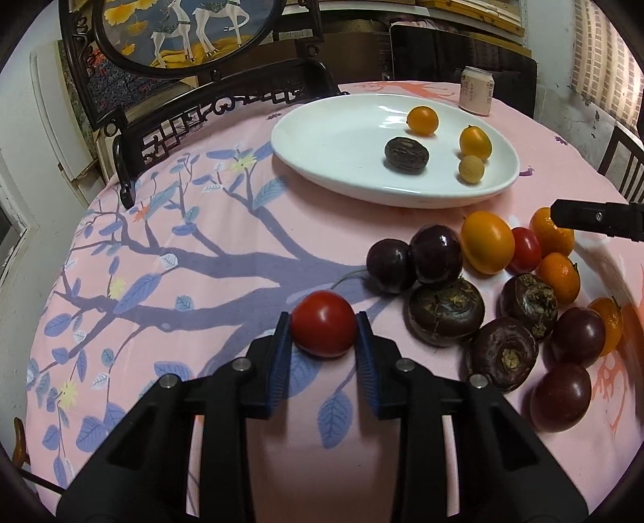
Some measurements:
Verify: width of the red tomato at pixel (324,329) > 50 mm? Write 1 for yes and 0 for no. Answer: 0
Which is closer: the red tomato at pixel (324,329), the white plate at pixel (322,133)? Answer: the red tomato
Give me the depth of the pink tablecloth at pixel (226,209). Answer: 20.5 cm
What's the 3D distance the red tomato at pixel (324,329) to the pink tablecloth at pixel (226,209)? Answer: 15.1 cm
